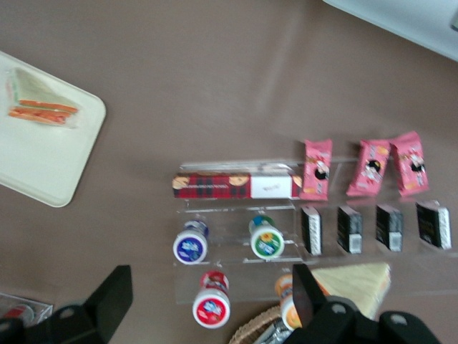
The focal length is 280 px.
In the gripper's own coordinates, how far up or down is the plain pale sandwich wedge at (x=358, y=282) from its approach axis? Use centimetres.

16 cm down

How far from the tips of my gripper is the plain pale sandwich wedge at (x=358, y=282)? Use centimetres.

around 38 cm

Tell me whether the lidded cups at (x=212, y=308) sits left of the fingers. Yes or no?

yes

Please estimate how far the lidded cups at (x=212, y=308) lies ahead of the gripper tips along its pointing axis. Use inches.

around 9 in

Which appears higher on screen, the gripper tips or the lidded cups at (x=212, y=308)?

the gripper tips

